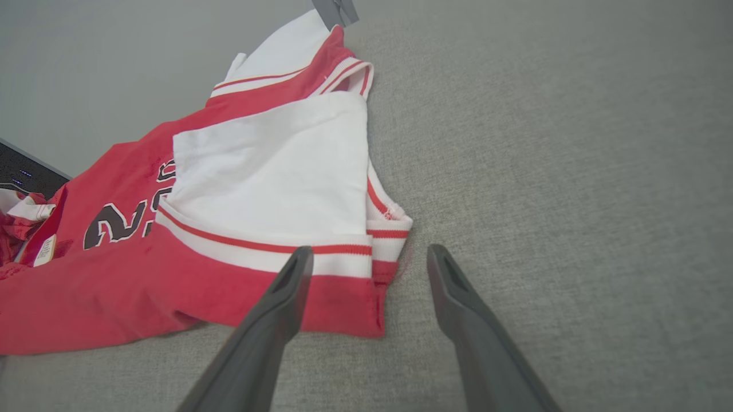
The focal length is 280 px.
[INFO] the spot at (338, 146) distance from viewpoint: 16.6 cm
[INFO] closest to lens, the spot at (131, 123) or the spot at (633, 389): The spot at (633, 389)
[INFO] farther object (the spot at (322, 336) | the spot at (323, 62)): The spot at (323, 62)
